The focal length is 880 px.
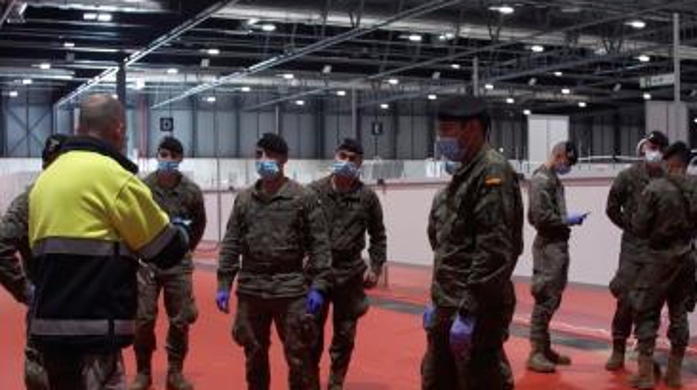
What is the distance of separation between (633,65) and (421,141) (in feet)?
42.3

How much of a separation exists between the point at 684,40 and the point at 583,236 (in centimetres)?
1132

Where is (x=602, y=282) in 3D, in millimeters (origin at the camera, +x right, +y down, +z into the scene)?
(3111, 1079, 10906)

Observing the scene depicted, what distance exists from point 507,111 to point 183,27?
22498 mm

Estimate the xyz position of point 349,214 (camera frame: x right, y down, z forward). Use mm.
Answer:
(5, 135, 6200)

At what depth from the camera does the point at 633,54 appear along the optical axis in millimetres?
21370

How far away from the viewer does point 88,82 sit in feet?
85.8

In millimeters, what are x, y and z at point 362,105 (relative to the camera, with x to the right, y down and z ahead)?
(524, -3367, 33621)

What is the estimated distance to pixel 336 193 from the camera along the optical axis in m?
6.27

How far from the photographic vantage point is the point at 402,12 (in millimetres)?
16708

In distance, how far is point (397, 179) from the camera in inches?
564

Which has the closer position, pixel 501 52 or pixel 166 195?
pixel 166 195

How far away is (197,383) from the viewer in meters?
6.64

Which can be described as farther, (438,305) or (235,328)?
(235,328)

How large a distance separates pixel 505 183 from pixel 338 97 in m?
31.7

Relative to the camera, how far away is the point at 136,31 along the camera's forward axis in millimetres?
18822

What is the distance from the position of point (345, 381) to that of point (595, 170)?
18.7 ft

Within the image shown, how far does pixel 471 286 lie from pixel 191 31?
18.0 meters

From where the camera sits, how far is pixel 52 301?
3021 mm

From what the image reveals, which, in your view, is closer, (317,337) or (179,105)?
(317,337)

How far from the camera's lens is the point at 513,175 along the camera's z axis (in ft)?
12.2

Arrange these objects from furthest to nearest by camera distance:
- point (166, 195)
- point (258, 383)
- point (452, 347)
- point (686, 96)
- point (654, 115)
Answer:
point (686, 96), point (654, 115), point (166, 195), point (258, 383), point (452, 347)

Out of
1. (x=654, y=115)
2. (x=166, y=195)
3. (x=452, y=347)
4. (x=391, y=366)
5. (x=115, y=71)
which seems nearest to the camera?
(x=452, y=347)
